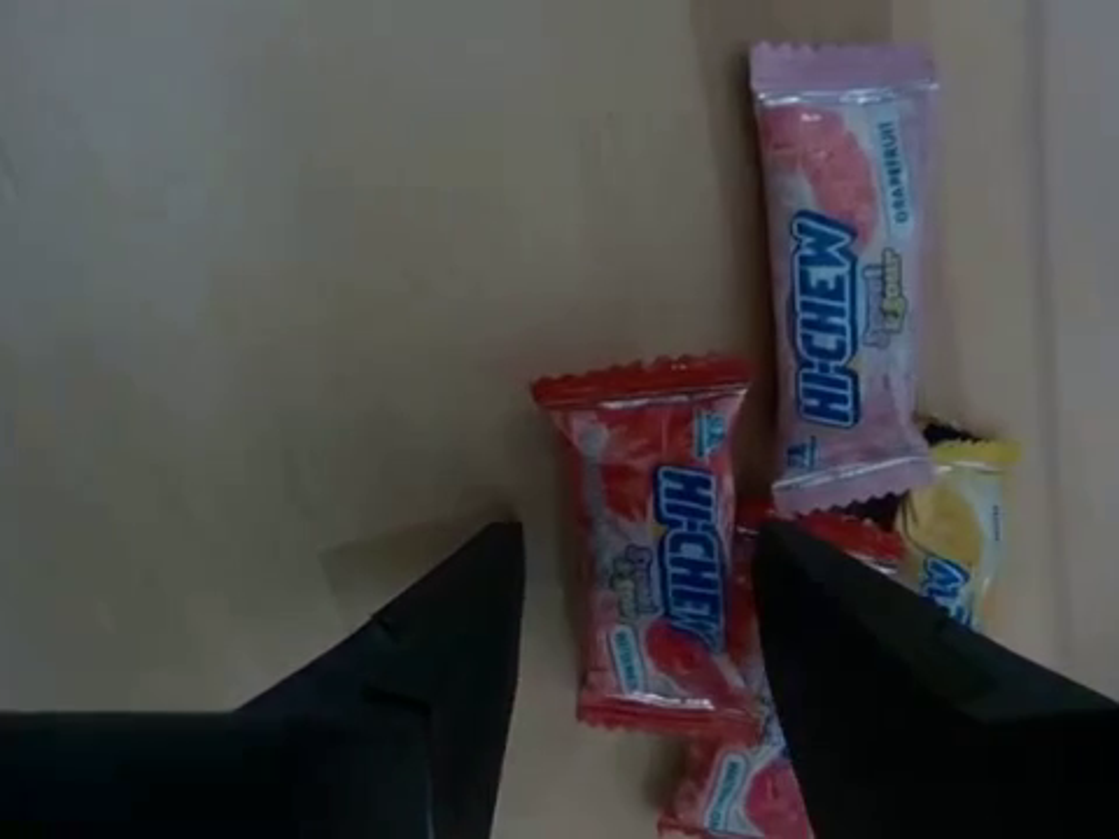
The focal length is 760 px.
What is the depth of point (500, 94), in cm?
9.2
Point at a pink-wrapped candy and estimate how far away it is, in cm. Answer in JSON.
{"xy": [845, 96], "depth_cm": 9.6}
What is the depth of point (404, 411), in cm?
10.1
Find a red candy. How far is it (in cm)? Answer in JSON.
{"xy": [642, 416], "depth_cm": 9.7}
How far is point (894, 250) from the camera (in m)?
0.10
